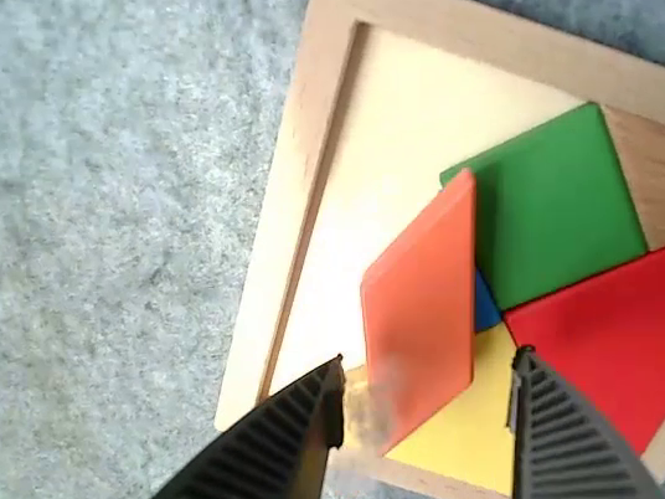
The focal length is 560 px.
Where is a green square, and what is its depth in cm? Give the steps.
Location: (551, 205)
Edges: (516, 136), (580, 279)
Span in pixels = sqrt((580 - 516)^2 + (279 - 136)^2) = 157 px
Physical span ≈ 3.5 cm
Depth = focal length * physical span / span in pixels = 560 * 3.5 / 157 = 12.5 cm
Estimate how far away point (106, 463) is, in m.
0.18
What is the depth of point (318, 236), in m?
0.14
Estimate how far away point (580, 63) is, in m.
0.11
